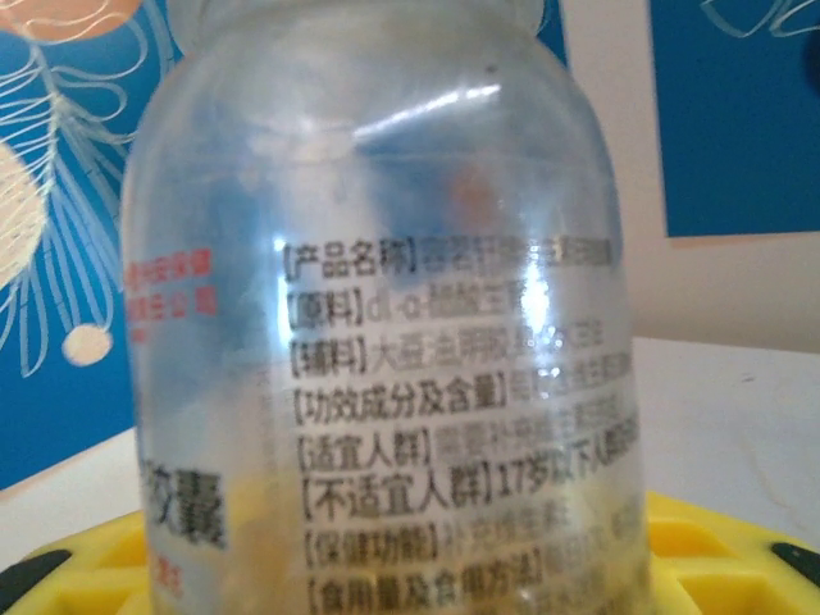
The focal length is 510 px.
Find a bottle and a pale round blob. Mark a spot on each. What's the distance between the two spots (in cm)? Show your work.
Bottle: at (379, 338), depth ≈ 4.9 cm
Pale round blob: at (90, 342), depth ≈ 44.3 cm
Gap in the image plane ≈ 28.3 cm
Depth gap = 44.3 - 4.9 = 39.4 cm
Straight-line distance = sqrt(gap in the image plane^2 + depth gap^2) = sqrt(28.3^2 + 39.4^2) = 48.5 cm
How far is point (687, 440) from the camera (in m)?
0.472
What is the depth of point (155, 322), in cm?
5.5
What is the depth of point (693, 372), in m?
0.585
